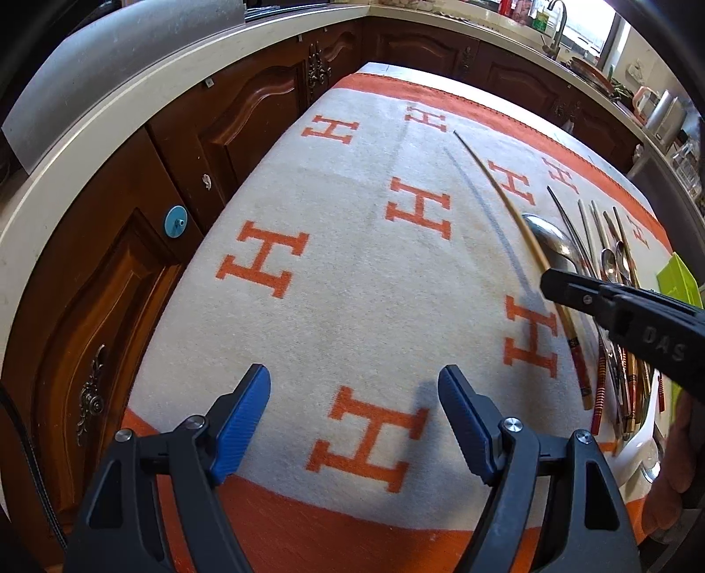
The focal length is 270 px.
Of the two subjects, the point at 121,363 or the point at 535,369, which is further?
the point at 121,363

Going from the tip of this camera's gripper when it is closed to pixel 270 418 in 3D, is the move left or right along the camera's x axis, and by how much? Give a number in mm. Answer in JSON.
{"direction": "left", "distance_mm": 38}

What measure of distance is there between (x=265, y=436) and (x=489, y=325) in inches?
5.30

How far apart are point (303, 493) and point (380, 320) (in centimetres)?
9.7

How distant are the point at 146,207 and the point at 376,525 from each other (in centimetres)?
30.8

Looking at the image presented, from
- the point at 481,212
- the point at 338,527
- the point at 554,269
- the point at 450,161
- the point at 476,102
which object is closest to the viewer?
the point at 338,527

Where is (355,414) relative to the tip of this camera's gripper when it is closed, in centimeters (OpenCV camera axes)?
(0.2, 2.0, -1.0)

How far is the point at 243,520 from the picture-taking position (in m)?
0.093

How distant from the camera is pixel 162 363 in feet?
0.405

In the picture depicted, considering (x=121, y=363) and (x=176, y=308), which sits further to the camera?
(x=121, y=363)

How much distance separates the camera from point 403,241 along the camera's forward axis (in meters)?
0.163

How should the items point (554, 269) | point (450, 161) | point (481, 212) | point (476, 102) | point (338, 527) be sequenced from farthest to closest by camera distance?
point (476, 102) > point (450, 161) > point (481, 212) > point (554, 269) > point (338, 527)

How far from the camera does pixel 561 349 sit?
13.7 cm

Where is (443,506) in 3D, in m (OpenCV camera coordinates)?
(0.046, 0.103, 0.100)

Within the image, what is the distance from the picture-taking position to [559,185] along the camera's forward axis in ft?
0.698

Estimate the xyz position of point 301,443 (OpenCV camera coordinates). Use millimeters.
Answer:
(-23, 68, 113)

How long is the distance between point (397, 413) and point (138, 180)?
0.279 metres

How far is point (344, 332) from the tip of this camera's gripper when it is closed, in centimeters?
1.9

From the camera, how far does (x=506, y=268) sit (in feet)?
0.524

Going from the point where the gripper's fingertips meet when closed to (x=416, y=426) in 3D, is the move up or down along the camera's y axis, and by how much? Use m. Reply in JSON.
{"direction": "down", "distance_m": 0.027}

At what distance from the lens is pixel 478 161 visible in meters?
0.209

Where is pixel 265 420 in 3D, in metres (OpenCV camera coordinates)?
(-0.041, 0.058, 0.117)

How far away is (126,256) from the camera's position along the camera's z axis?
195mm

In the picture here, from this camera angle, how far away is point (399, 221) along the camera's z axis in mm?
170

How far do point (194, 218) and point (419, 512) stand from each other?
0.352 meters

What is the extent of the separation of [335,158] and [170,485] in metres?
0.248
